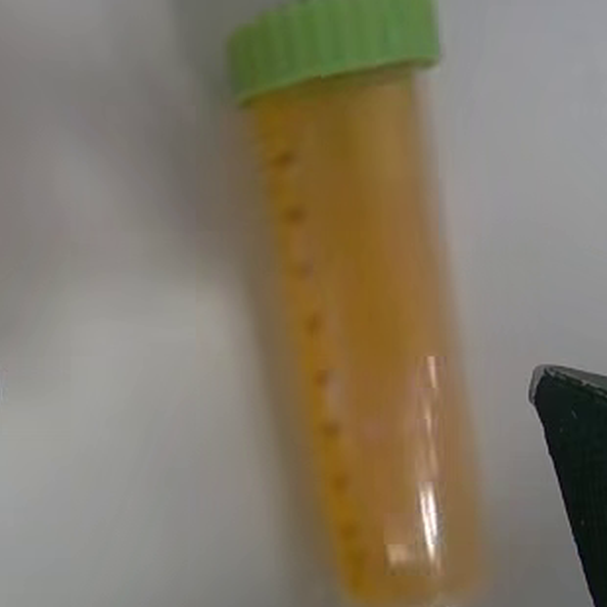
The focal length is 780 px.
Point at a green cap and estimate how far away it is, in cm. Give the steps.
Location: (367, 26)
Opposite edges: (229, 57), (435, 17)
Apparent size = √((435 − 229)² + (57 − 17)²) = 210 px
Actual size ≈ 3.3 cm
Distance from the camera = focal length × actual size / apparent size = 780 × 3.3 / 210 = 12.3 cm
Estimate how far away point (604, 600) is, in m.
0.084
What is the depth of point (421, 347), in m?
0.130
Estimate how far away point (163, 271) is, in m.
0.141
